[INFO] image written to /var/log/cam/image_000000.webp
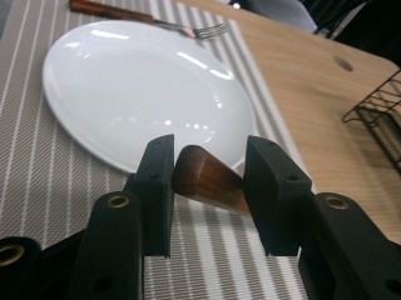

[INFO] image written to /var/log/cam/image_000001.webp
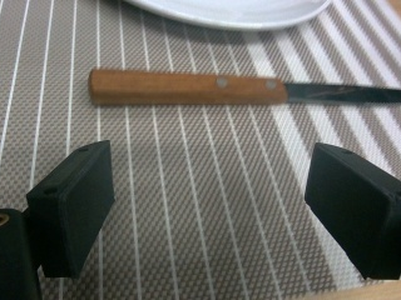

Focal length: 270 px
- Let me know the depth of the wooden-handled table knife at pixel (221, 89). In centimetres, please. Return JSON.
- {"result_cm": 13.6}
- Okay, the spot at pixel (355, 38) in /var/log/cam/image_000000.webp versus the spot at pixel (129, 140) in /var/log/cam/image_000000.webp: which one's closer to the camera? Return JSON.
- {"result": "spot at pixel (129, 140) in /var/log/cam/image_000000.webp"}
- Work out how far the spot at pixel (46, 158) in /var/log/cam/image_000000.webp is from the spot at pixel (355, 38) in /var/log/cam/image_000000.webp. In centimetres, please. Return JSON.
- {"result_cm": 166.9}
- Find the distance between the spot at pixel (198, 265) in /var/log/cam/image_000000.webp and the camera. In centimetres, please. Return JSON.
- {"result_cm": 19.1}
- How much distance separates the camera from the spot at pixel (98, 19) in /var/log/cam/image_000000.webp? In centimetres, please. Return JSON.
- {"result_cm": 30.5}
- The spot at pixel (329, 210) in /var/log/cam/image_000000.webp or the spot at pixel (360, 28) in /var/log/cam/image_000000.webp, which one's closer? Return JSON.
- {"result": "spot at pixel (329, 210) in /var/log/cam/image_000000.webp"}
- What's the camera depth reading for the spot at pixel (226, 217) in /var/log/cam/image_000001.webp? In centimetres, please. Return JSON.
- {"result_cm": 11.3}
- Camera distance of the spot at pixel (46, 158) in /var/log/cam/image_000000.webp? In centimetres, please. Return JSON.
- {"result_cm": 18.8}
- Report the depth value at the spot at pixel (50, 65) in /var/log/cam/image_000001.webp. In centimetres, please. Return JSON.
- {"result_cm": 13.1}
